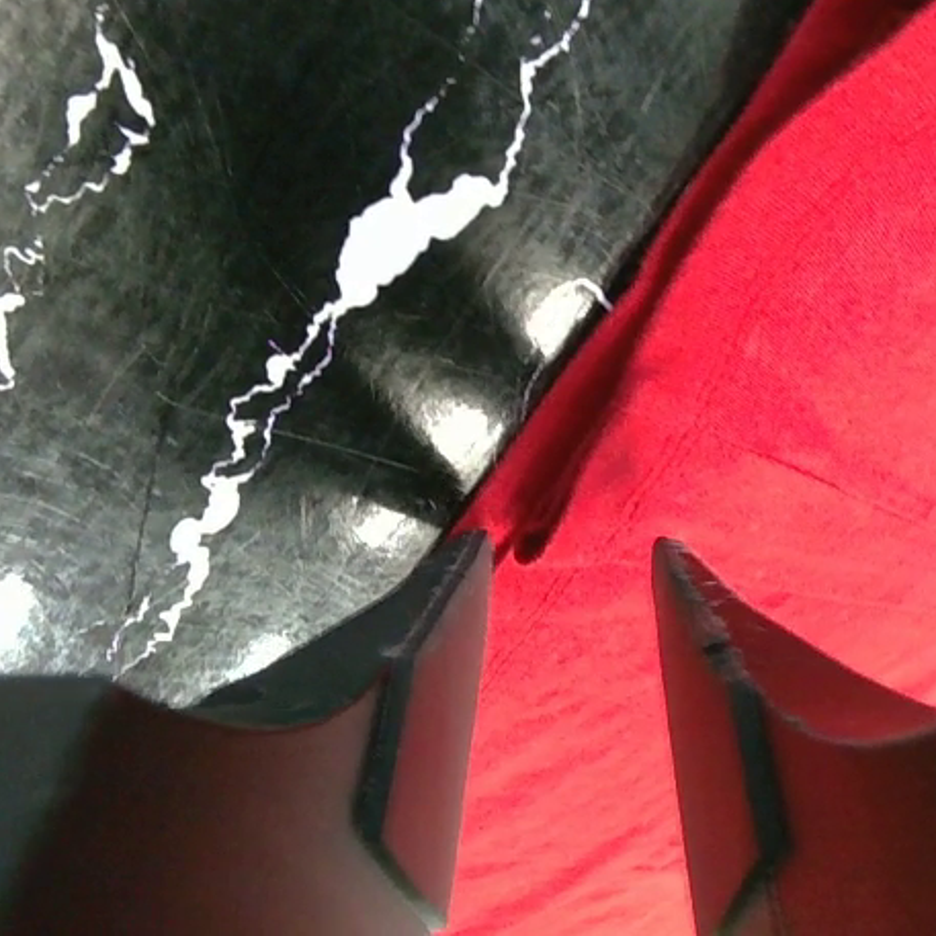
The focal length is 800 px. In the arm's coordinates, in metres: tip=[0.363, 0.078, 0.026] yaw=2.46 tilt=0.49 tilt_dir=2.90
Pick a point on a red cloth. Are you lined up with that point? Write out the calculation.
Red cloth: pixel (912, 367)
Going straight down, the gripper lands at: (555, 531)
Gap right in the image ≈ 0.089 m
Gap up in the image ≈ 0.012 m
Image right, in the arm's axes = (cos(yaw), sin(yaw)) = (cos(2.46), sin(2.46)) = (-0.777, 0.630)
Image up, in the arm's axes = (-sin(yaw), cos(yaw)) = (-0.630, -0.777)
Move = gap right × image right + gap up × image up = 0.089 × (-0.777, 0.630) + 0.012 × (-0.630, -0.777) = (-0.077, 0.047) m
Target = tip + move = (0.363, 0.078) + (-0.077, 0.047) = (0.286, 0.125) m
Distance to move = √((-0.077)² + 0.047²) = 0.090 m
Lined up (within 0.02 m)? 0.090 ≥ 0.02, so no
